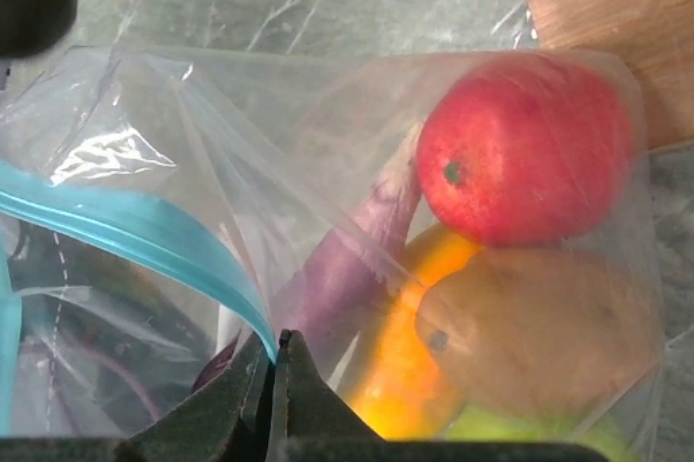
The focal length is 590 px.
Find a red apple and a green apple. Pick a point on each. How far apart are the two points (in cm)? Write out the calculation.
Red apple: at (526, 146), depth ≈ 21.0 cm
Green apple: at (481, 426), depth ≈ 22.0 cm
Offset in the image plane ≈ 10.5 cm
Depth offset = 22.0 − 21.0 = 1.0 cm
Distance = √(offset in the image plane² + depth offset²) = √(10.5² + 1.0²) = 10.5 cm
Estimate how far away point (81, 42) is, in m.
0.512
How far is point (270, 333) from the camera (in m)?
0.129
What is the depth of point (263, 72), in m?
0.372
